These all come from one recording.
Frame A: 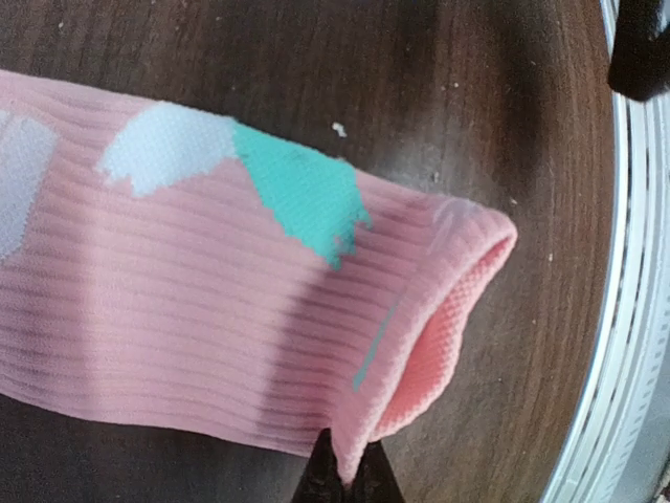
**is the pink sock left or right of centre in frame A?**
Left.

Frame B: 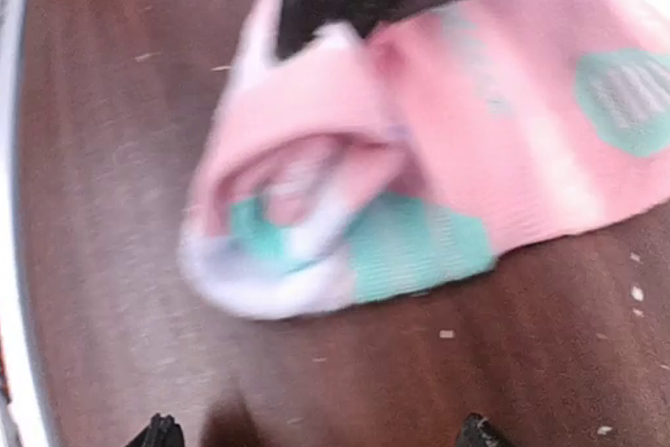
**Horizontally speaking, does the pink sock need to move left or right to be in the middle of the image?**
Left.

